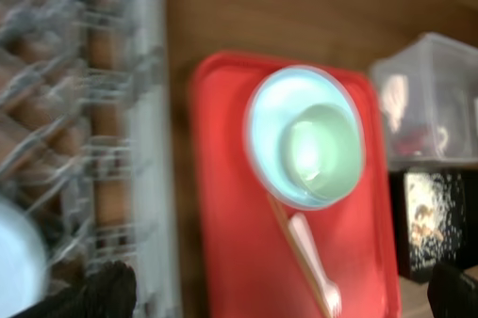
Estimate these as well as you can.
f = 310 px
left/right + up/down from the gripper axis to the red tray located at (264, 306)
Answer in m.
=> left: 0.02 m, then down: 0.23 m
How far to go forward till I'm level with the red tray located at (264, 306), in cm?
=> 18 cm
